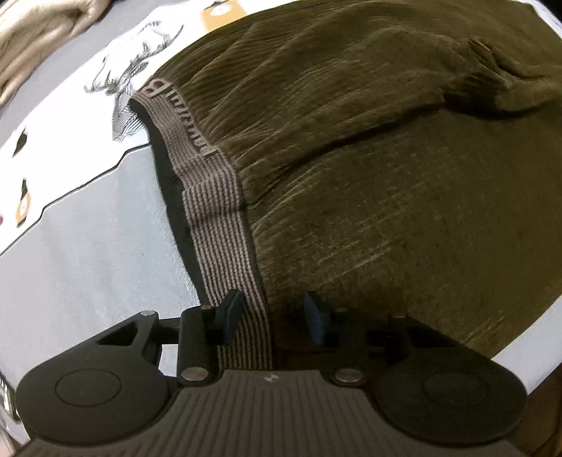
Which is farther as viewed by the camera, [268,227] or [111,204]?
[111,204]

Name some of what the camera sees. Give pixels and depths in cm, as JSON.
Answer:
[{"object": "waistband", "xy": [225, 225], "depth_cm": 16.4}]

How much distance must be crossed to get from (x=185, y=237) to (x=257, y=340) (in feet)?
0.269

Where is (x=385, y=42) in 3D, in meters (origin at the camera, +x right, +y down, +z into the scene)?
(0.103, -0.179, 0.178)

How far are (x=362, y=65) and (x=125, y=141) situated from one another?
0.232 meters

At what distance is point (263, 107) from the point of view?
18.0 centimetres

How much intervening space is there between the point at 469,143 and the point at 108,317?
0.328 meters

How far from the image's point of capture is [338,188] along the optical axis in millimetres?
160

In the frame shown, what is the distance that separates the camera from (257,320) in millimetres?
149

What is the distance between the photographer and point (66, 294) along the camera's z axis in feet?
0.649

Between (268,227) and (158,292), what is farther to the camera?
(158,292)

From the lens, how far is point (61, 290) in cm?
20.0

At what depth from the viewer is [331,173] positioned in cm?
16.1

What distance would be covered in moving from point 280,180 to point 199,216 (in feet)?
0.187

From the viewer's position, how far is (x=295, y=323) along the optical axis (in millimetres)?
147

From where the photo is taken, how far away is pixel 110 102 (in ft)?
0.809

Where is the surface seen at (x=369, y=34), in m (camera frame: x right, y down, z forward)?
(0.094, -0.197, 0.190)

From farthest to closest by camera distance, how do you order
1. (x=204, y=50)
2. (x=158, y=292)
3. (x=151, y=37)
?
(x=151, y=37), (x=204, y=50), (x=158, y=292)
